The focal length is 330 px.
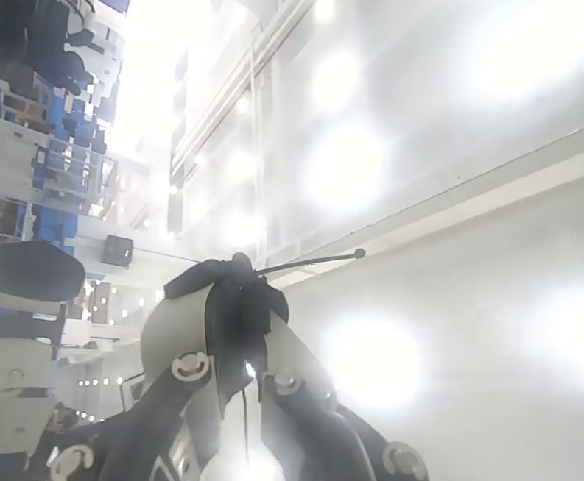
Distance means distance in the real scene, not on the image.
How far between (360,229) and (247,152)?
4.826m

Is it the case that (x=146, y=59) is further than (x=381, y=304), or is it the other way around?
(x=146, y=59)

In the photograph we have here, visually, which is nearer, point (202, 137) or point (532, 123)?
point (532, 123)

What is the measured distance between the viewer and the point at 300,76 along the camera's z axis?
923.0cm

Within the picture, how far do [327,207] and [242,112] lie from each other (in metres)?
4.852

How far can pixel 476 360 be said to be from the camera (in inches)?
199.79

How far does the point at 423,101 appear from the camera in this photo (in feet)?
20.816

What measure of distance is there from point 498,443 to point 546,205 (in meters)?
3.273

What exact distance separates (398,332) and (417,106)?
387.7 cm

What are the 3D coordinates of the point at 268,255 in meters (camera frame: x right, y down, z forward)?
(-0.705, 0.492, 8.848)

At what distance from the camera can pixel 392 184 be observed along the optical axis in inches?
251.82

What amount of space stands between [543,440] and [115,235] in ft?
25.628

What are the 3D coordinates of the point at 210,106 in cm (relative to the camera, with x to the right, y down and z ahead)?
(-262.9, -400.0, 1071.9)

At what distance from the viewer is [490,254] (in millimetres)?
5355

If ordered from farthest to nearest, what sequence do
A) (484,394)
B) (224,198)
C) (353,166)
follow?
(224,198) > (353,166) > (484,394)

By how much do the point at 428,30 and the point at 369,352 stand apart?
5.696 m

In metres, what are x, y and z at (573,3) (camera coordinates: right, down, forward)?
(3.303, -2.748, 5.075)

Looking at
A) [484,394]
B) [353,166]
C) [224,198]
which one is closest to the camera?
[484,394]

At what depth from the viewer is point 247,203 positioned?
9582mm

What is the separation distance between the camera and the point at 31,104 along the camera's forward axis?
567.1cm

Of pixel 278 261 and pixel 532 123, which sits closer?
pixel 532 123

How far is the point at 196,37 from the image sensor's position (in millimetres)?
11697

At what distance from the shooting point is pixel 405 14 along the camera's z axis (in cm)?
714.2
